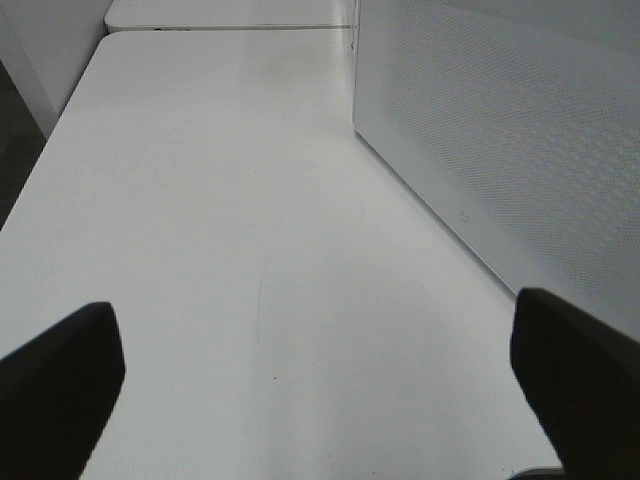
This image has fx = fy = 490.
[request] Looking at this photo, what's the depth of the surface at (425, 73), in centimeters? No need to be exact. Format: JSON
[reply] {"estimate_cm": 41}
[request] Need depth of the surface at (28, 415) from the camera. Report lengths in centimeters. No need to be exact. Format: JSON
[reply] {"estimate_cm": 9}
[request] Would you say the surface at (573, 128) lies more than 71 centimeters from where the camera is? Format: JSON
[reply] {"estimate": false}
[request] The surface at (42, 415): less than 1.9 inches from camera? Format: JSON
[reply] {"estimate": false}
